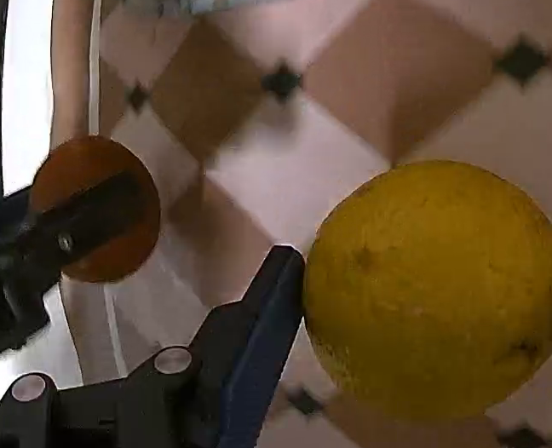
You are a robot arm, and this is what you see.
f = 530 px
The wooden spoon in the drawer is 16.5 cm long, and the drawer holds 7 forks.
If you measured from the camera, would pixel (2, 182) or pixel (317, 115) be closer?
pixel (317, 115)
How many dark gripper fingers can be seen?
There are two dark gripper fingers in view.
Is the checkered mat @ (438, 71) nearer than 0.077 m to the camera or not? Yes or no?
No.
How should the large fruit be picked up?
Grip gently around its middle.
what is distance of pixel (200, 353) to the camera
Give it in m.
0.087
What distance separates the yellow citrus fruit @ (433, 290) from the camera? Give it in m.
0.086
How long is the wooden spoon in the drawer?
The wooden spoon is 16.5 cm long.
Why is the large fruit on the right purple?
The large fruit on the right is not purple, it is yellow.
